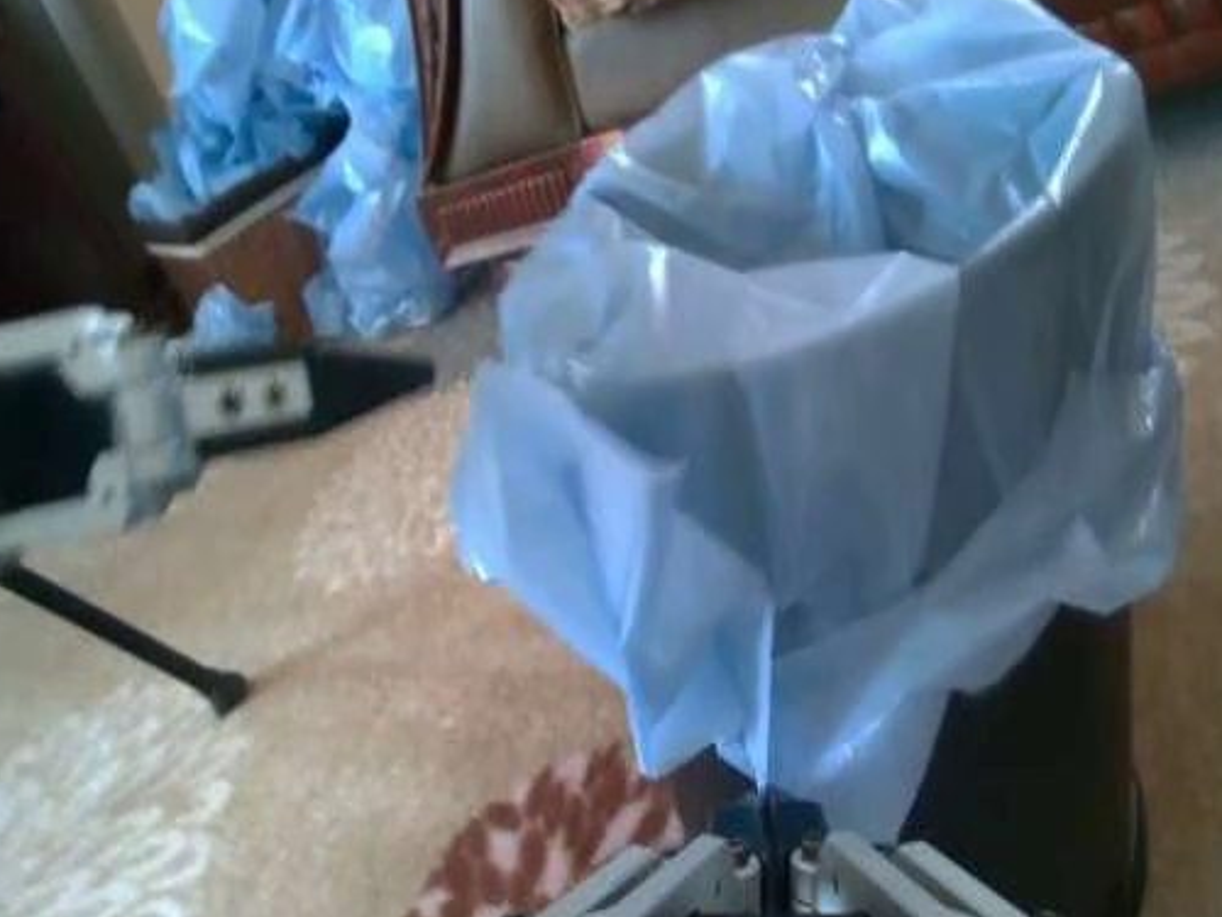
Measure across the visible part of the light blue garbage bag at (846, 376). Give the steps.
Real size: about 23.9 cm
Edges: (625, 142), (1063, 606)
Size in pixels = sqrt((1063 - 625)^2 + (606 - 142)^2) = 638 px
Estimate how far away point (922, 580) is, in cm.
21.7
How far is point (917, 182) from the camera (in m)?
0.311
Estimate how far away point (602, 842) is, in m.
0.475
